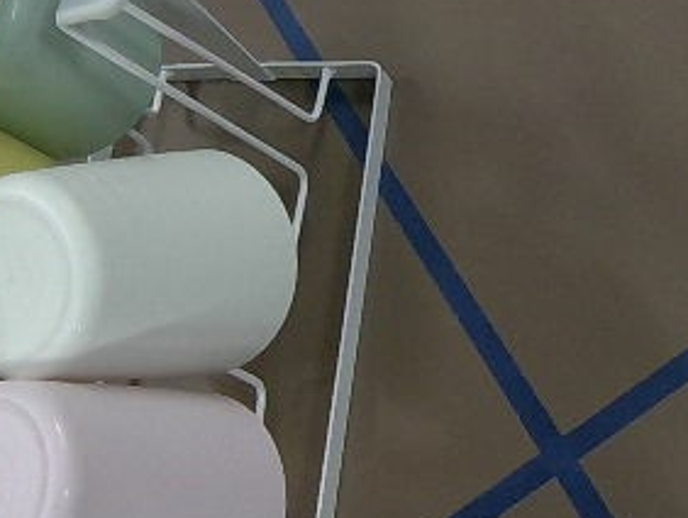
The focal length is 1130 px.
Input: How far off is the cup rack @ [345, 387] from whoever took this picture (centimetres)?
Output: 45.1 cm
Input: Which is nearest the camera out of the surface at [652, 482] and the surface at [176, 238]?
Output: the surface at [176, 238]
Input: Which one's further back, the surface at [635, 328] or the surface at [174, 428]?
Output: the surface at [635, 328]
Input: farther from camera: the surface at [196, 32] or the surface at [220, 448]?
Output: the surface at [196, 32]
